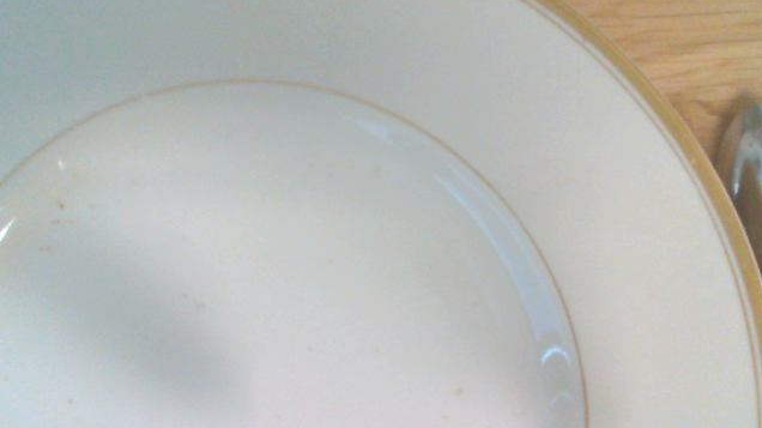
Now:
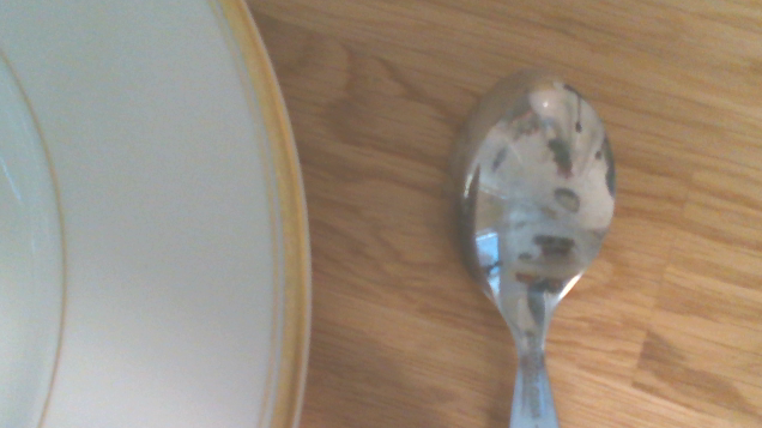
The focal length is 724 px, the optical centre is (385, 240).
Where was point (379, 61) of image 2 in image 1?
[693, 102]
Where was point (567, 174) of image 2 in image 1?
out of view
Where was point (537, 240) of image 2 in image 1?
out of view
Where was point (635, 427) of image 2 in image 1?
out of view
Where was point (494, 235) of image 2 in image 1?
out of view
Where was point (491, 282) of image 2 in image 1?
out of view
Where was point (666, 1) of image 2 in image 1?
out of view
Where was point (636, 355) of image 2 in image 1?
out of view
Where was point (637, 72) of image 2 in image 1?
out of view
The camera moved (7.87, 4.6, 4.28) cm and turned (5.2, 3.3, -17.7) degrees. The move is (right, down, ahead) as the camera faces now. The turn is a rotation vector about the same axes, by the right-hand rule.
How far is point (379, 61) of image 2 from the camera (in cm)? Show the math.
Match in image 1: (693, 102)
Lens distortion: small
Without the rotation = (693, 102) rotated by (-5.2, -3.3, 17.7) degrees = (660, 261)
Shift in x = 660 - 379 = 281 px
Pixels from centre = 660 - 385 = 275 px
Depth = (focal length * move right - pixels from centre * move ahead) / shift = (724 * 7.87 - 275 * 4.28) / 281 = (5697.88 - 1177) / 281 = 4520.88 / 281 = 16.1 cm
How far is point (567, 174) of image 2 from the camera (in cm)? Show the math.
Match in image 1: out of view, so can't triangulate
Estimated depth ~ 14.3 cm
